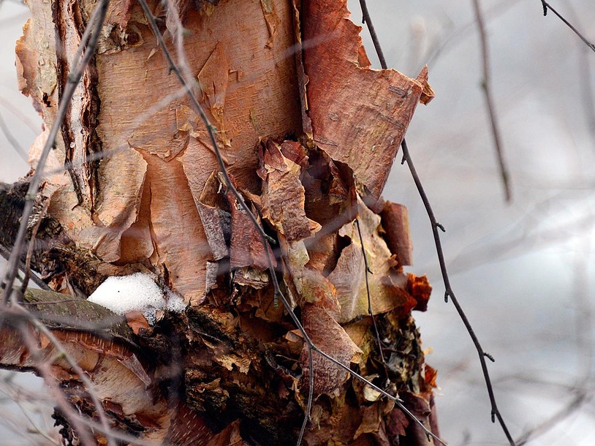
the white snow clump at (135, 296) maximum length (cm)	5.6
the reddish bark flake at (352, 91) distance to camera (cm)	58.1
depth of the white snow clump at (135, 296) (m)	0.599
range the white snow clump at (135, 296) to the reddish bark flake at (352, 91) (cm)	17.5
